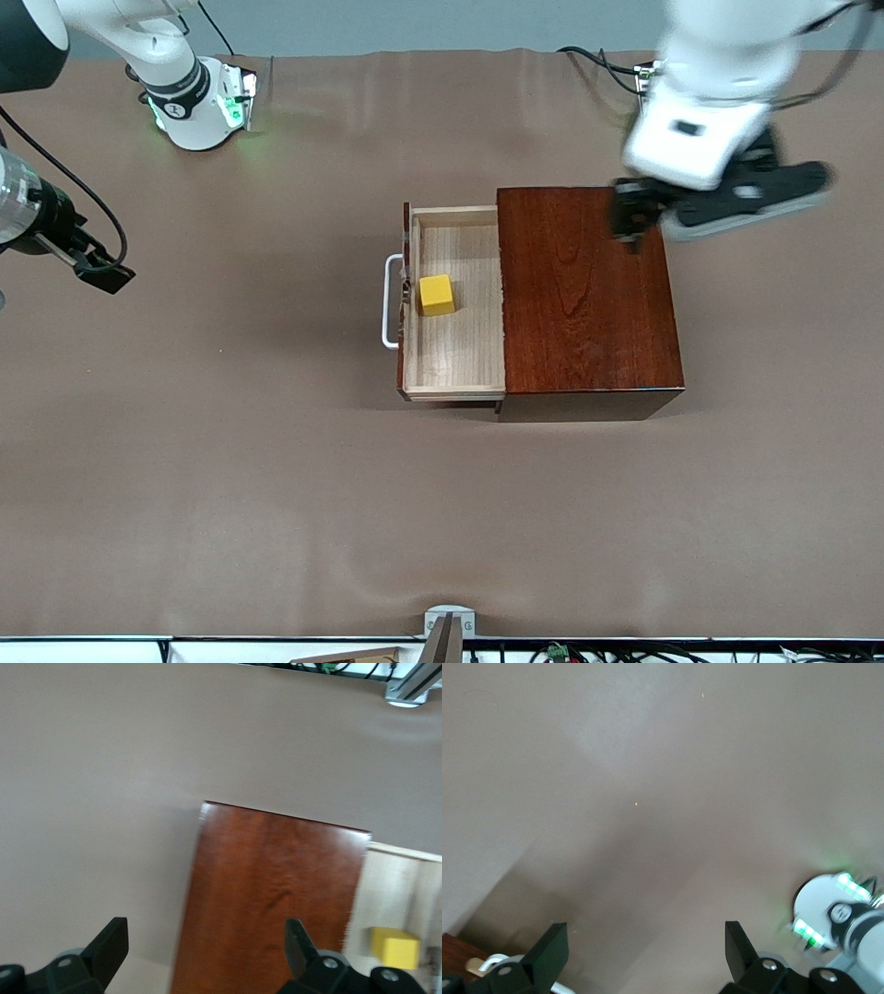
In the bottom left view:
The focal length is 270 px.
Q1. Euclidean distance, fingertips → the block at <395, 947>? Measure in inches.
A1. Approx. 15.8 inches

